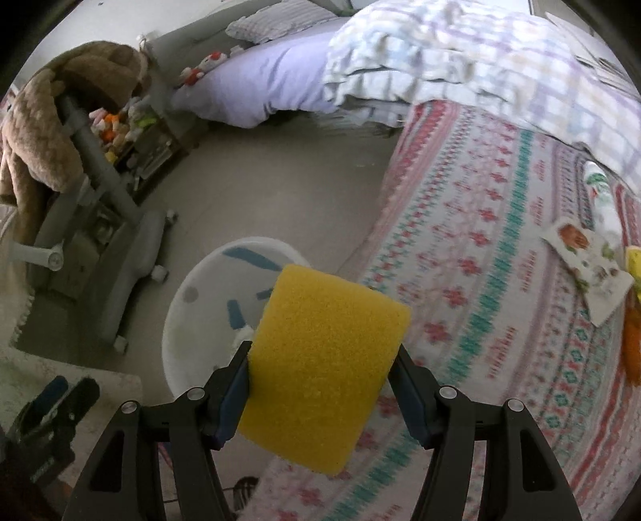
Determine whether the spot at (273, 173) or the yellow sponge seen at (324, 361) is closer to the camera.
The closer one is the yellow sponge seen at (324, 361).
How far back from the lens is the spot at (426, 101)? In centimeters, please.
Close to 24.9 cm.
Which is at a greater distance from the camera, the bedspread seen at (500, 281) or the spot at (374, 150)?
It's the spot at (374, 150).
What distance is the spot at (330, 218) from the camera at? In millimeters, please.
626 mm.
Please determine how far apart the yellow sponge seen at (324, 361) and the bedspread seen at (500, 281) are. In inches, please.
They're about 5.6 in apart.
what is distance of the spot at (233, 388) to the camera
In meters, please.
Depth: 0.078 m.
